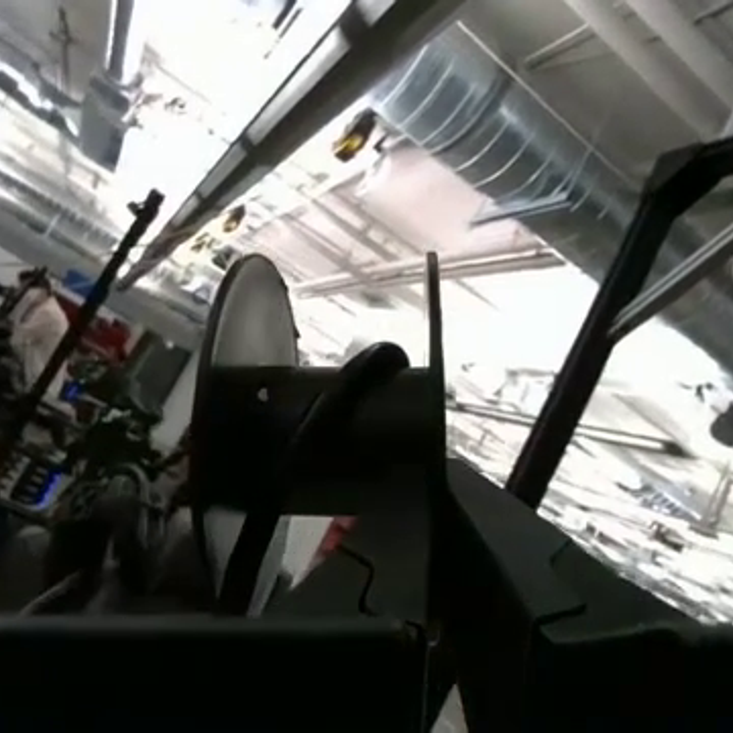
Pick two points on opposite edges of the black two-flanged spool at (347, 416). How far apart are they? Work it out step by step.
Physical span ≈ 4.6 cm
Edge pixels: (192, 416), (442, 416)
Apparent span = 442 - 192 = 250 px
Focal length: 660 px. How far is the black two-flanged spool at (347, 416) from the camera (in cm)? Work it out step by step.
Distance = focal length * physical span / apparent span = 660 * 4.6 / 250 = 12.1 cm
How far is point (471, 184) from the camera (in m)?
2.861
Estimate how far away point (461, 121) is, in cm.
258.6
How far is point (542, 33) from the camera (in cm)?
248.4
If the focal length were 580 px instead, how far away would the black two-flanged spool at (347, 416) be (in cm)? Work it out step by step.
Distance = focal length * physical span / apparent span = 580 * 4.6 / 250 = 10.7 cm
